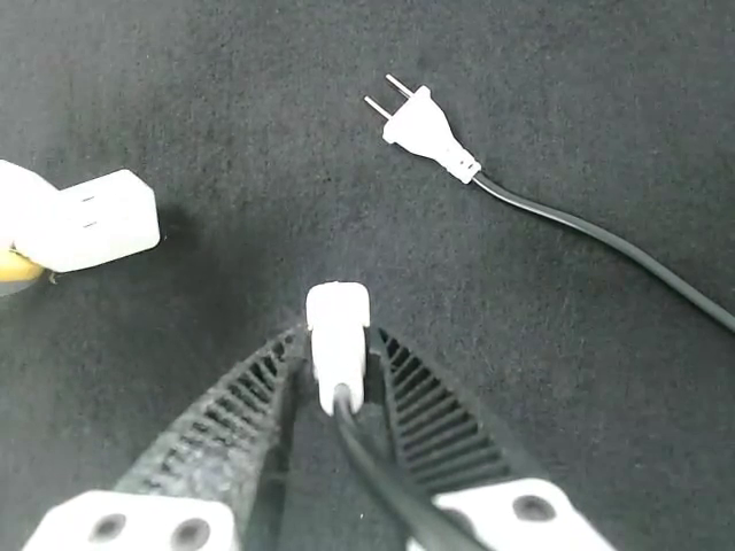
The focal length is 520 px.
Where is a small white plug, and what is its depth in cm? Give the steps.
Position in the image: (419, 129)
Edges: (401, 146), (445, 117)
Apparent span = sqrt((445 - 401)^2 + (146 - 117)^2) = 53 px
True span ≈ 2.1 cm
Distance = focal length * true span / apparent span = 520 * 2.1 / 53 = 20.6 cm
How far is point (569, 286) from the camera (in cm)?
19.2
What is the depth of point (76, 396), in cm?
23.0
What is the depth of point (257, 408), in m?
0.100
